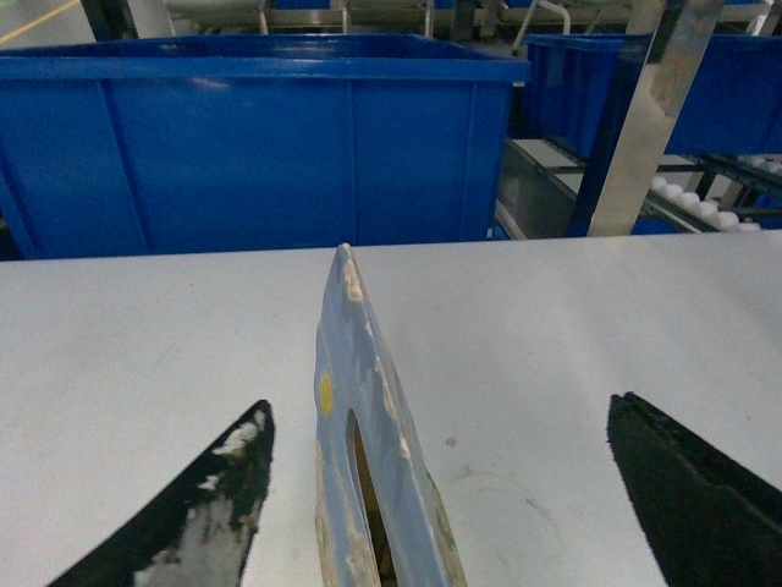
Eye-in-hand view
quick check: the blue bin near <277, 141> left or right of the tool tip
left
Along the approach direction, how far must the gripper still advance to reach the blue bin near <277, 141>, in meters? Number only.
0.342
